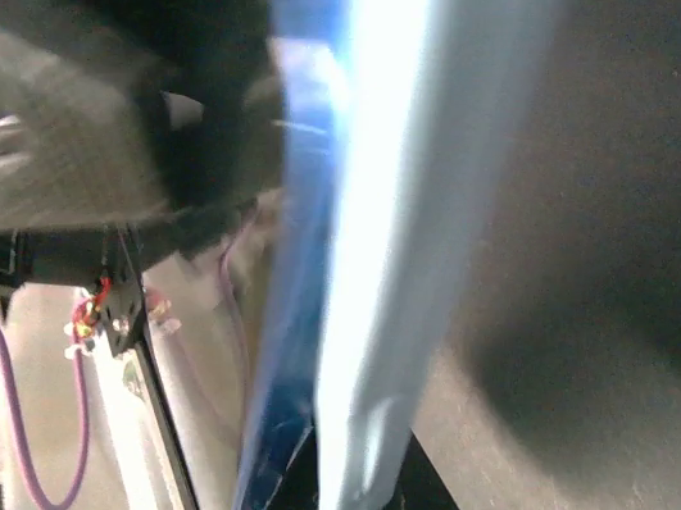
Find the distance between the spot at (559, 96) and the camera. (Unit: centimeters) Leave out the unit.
16.0
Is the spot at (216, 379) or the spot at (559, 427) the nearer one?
spot at (559, 427)
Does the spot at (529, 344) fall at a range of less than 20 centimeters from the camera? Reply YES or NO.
YES
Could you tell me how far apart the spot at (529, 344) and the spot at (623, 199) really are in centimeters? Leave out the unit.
5.1
